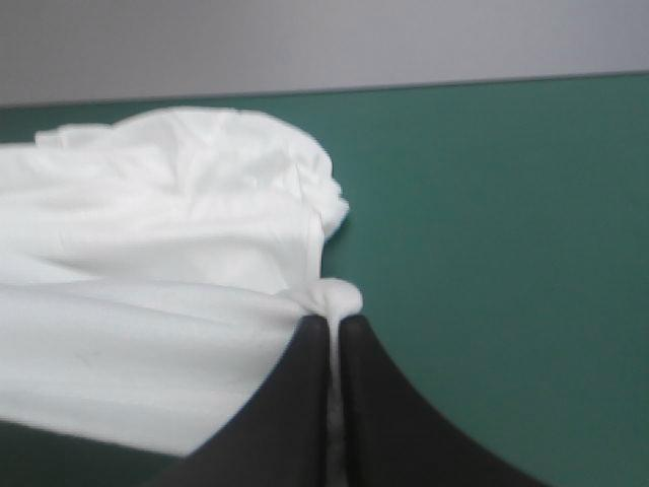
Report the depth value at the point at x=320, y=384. Roughly 8.9 cm.
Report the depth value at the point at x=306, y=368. Roughly 9.2 cm.
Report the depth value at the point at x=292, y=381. Roughly 8.8 cm.
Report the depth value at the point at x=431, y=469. Roughly 6.2 cm.
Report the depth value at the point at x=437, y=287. Roughly 27.5 cm.
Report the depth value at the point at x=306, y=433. Roughly 7.2 cm.
